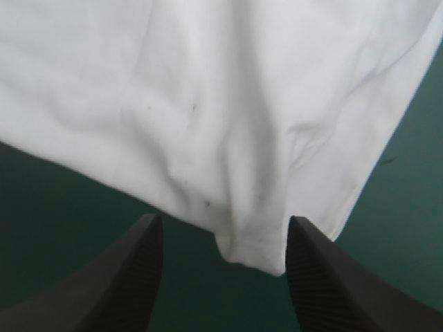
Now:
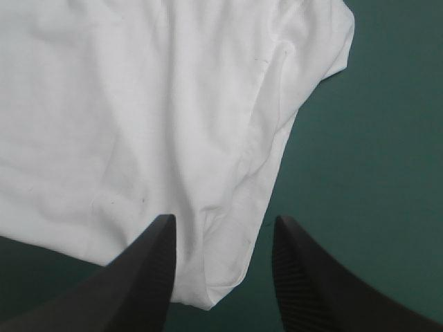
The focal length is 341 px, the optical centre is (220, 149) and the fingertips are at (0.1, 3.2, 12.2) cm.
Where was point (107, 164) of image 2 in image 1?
[142, 46]
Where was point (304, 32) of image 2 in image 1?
out of view
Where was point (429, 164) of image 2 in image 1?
out of view
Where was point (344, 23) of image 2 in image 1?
out of view
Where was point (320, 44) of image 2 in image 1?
out of view
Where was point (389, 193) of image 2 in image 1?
out of view
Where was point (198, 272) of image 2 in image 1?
[272, 229]
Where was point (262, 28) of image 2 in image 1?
out of view
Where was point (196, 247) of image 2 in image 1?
[276, 190]
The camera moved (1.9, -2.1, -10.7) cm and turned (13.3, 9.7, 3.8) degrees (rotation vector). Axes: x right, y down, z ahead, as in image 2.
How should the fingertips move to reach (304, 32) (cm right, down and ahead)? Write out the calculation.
In image 1: out of view, so can't triangulate
Depth by eye ≈ 28.7 cm
Right of the camera = (x - centre x) × depth / focal length = (304 - 220) × 28.7 / 341 = 7.1 cm
Down from the camera = (y - centre y) × depth / focal length = (32 - 149) × 28.7 / 341 = -9.8 cm
From the fingertips = (right, down, depth) - fingertips = (7.1, -9.8, 28.7) - (0.1, 3.2, 12.2) = (7.0, -13.0, 16.5) cm
Between the fingers? no
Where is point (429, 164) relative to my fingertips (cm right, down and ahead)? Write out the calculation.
In image 1: out of view, so can't triangulate
Depth by eye ≈ 29.1 cm
Right of the camera ≈ 17.6 cm
Down from the camera ≈ 1.2 cm
From the fingertips = (right, down, depth) - fingertips = (17.6, 1.2, 29.1) - (0.1, 3.2, 12.2) = (17.5, -2.0, 16.9) cm
Between the fingers? no
